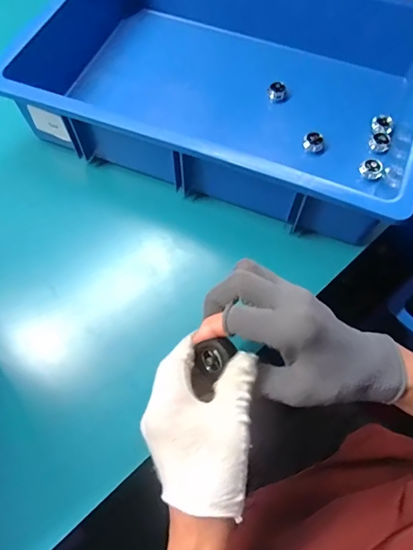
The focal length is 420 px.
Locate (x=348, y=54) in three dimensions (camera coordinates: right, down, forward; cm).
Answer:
(18.4, -28.6, 54.7)

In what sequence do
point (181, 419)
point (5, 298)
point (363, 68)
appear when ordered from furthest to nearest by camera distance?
point (5, 298) → point (363, 68) → point (181, 419)

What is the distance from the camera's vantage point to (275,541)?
1.221ft

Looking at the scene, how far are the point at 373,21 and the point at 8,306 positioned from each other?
648 mm

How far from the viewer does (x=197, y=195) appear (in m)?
0.488

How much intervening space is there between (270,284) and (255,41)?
0.407 meters

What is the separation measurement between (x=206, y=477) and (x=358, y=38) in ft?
1.746

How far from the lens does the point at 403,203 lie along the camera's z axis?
14.57 inches

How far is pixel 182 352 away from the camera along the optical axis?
34.0 cm

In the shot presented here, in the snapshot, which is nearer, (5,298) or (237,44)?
(237,44)

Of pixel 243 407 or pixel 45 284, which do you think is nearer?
pixel 243 407

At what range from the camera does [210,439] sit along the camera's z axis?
0.294 meters

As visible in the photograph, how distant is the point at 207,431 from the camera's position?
296 mm

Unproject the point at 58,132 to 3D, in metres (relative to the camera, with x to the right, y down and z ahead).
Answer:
(-0.169, -0.163, 0.480)

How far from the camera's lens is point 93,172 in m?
0.512

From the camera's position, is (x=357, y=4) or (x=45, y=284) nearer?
(x=357, y=4)

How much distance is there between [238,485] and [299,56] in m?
0.532

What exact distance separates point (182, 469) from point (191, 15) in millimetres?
581

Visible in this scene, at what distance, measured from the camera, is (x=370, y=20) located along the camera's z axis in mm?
507

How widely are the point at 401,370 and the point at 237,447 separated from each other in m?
0.143

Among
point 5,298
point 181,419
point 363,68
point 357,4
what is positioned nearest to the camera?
point 181,419

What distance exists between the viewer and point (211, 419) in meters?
0.300

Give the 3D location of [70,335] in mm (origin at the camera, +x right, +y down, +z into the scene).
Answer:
(-226, 101, 696)
